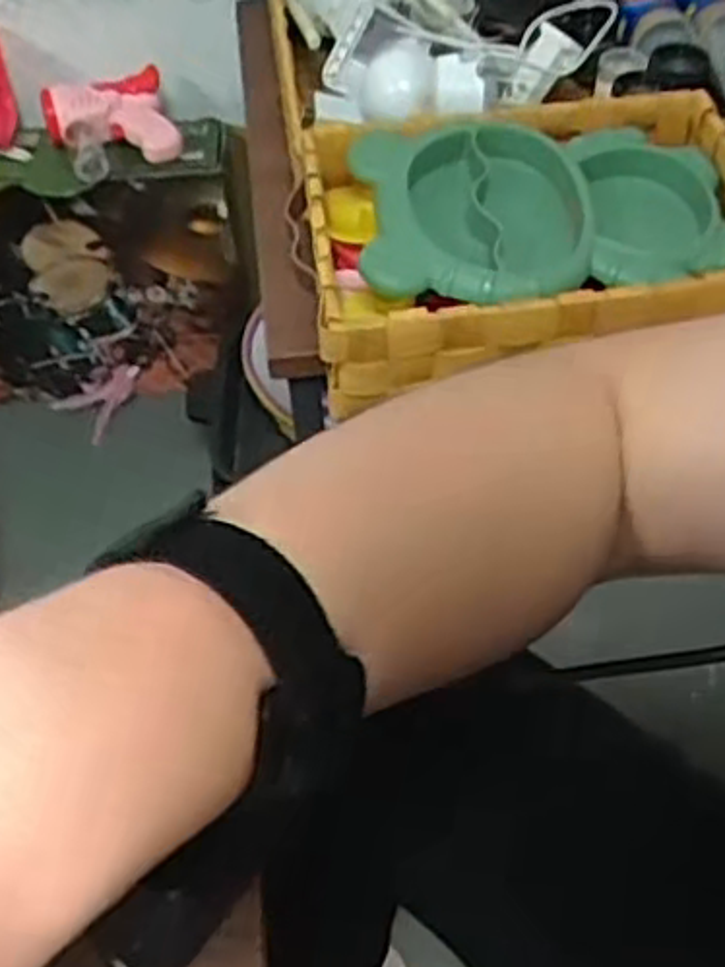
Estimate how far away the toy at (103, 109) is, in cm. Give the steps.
Edge pixels: (44, 125), (176, 126)
Actual span ≈ 14.8 cm
Span in the image = sqrt((176 - 44)^2 + (126 - 125)^2) = 132 px
Focal length ≈ 1100 px
Depth = focal length * actual span / span in the image = 1100 * 14.8 / 132 = 123.3 cm
